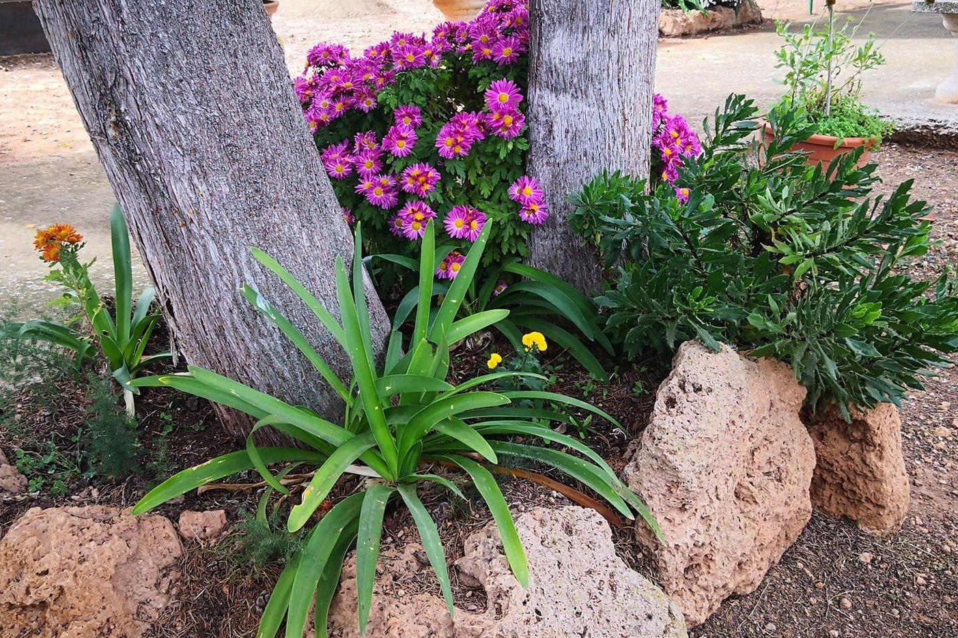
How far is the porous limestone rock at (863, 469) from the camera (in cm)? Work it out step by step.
Edges: (881, 403), (881, 533)
Actual size ≈ 32.1 cm
Size in the image = 533 − 403 = 130 px
Focal length ≈ 980 px
Distance = focal length × actual size / size in the image = 980 × 32.1 / 130 = 242.0 cm
